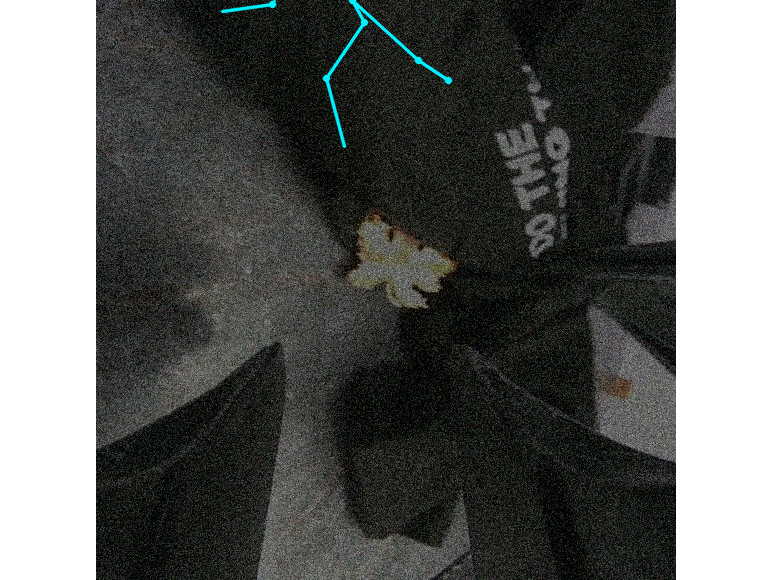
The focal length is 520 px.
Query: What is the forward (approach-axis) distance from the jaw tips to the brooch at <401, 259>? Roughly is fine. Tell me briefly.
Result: Roughly 51 millimeters ahead of the tips.
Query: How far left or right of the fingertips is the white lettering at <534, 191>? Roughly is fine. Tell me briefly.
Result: 62 millimeters to the right.
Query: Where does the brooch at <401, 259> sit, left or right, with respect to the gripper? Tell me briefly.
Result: Right, as far as I can tell.
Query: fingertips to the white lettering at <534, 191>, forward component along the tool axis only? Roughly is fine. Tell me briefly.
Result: Close to 70 millimeters.
